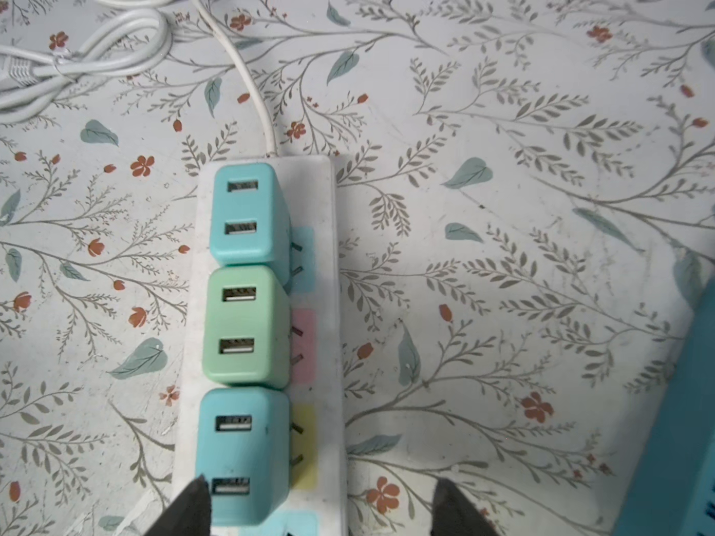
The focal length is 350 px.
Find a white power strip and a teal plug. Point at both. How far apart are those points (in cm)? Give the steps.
White power strip: pixel (317, 493), depth ≈ 14.9 cm
Teal plug: pixel (249, 219), depth ≈ 13.5 cm
Gap across the image ≈ 11.0 cm
Depth gap = 14.9 − 13.5 = 1.4 cm
Straight-line distance = √(gap across the image² + depth gap²) = √(11.0² + 1.4²) = 11.1 cm
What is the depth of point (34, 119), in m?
0.256
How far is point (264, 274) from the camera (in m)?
0.129
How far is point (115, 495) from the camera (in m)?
0.183
